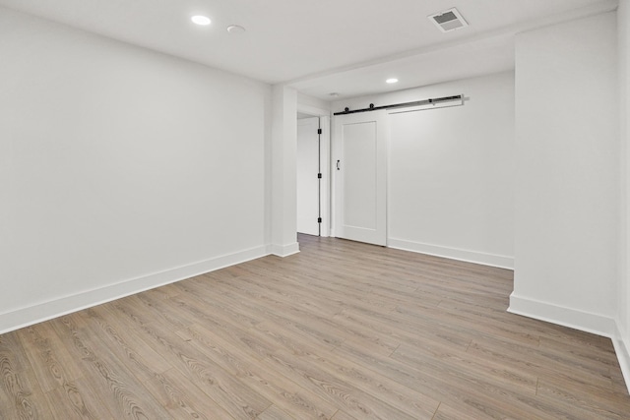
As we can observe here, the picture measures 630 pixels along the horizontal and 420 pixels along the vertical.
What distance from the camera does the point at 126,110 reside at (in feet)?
10.4

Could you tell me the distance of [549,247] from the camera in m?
2.65

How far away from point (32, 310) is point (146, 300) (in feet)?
2.71

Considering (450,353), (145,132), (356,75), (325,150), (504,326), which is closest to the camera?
(450,353)

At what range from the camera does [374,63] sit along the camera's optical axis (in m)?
3.62

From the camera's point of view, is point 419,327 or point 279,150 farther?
point 279,150

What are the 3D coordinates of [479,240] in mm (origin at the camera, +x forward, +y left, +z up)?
(4348, -2219, -411)

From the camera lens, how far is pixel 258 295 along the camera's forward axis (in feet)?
10.6

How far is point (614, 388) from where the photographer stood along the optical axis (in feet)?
6.00

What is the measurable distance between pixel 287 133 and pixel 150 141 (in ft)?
6.25

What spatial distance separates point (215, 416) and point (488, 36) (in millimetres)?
3534

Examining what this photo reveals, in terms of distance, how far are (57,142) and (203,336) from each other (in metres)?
2.06

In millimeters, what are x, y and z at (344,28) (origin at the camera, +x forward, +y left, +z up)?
(2846, -256, 1604)

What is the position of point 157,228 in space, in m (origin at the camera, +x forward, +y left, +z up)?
(3.49, 1.71, -0.20)

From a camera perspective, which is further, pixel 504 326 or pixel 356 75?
pixel 356 75

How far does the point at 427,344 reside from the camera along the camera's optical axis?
2303mm

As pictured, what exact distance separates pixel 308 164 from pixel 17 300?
4555 millimetres

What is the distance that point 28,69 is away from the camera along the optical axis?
8.41ft

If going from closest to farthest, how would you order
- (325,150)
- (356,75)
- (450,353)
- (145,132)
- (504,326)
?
(450,353), (504,326), (145,132), (356,75), (325,150)

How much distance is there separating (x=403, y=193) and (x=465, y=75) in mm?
1816

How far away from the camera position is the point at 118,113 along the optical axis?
3.11 metres

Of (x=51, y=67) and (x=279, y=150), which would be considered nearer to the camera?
(x=51, y=67)

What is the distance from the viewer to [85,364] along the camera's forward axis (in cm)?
207
